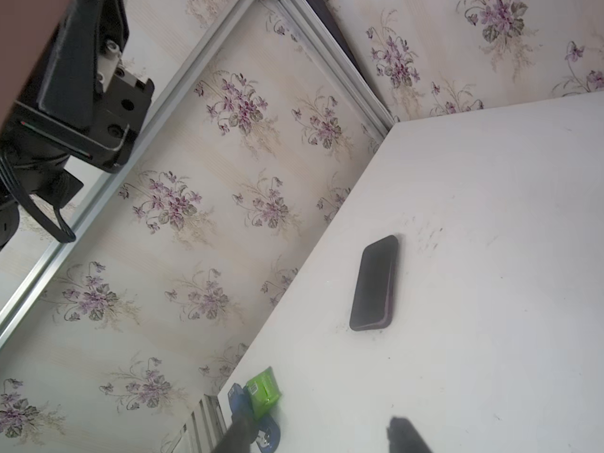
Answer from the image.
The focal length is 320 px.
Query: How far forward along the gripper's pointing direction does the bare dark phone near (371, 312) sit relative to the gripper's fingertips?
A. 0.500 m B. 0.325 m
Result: B
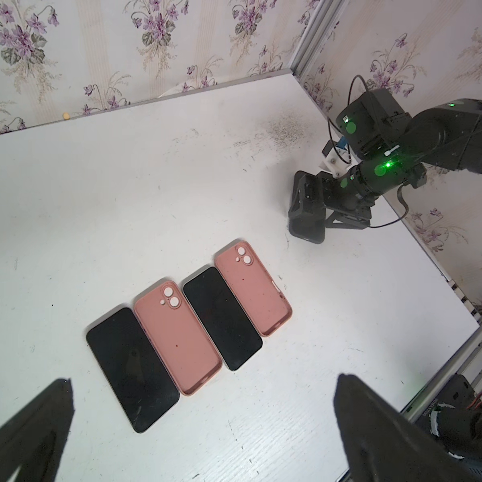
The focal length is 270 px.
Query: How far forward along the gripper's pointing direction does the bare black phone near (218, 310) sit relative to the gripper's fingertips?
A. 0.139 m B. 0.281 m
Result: B
